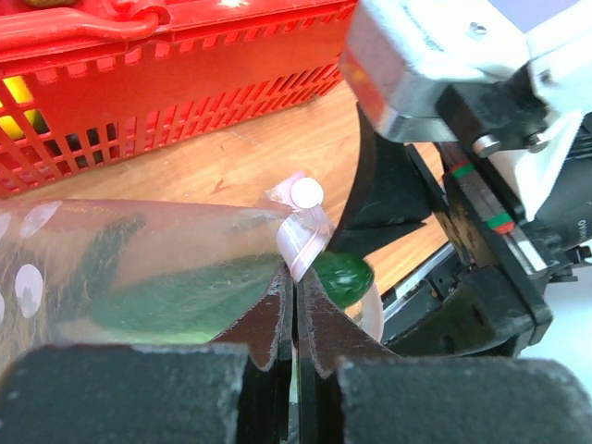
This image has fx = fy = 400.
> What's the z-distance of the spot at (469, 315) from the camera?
5.3 in
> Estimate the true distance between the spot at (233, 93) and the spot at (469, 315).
11.2 in
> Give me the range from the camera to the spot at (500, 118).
3.8 in
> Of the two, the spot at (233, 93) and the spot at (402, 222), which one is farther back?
The spot at (233, 93)
